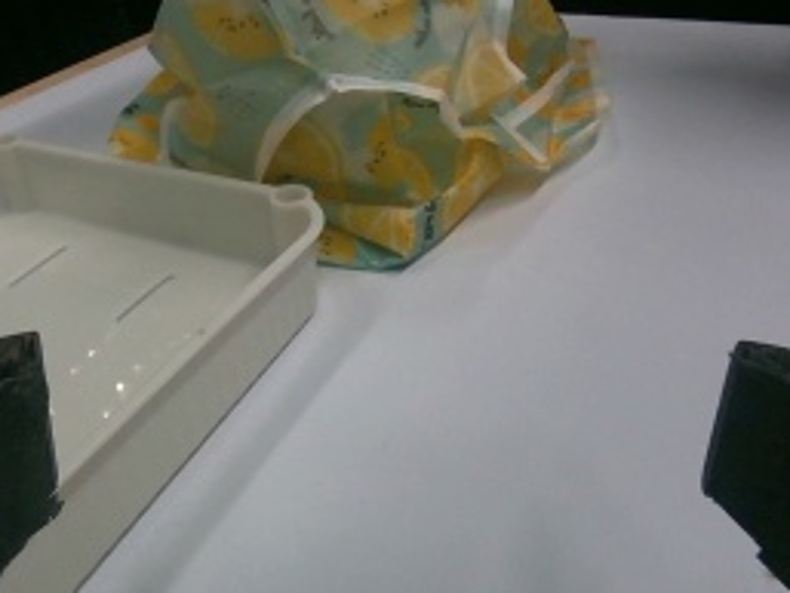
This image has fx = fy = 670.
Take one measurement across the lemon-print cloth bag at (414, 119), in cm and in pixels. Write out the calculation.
Physical size ≈ 25.4 cm
Endpoints: (121, 119), (597, 119)
Size in the image = 597 − 121 = 476 px
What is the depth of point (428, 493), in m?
0.192
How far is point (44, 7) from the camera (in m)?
1.490
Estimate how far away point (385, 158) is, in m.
0.275
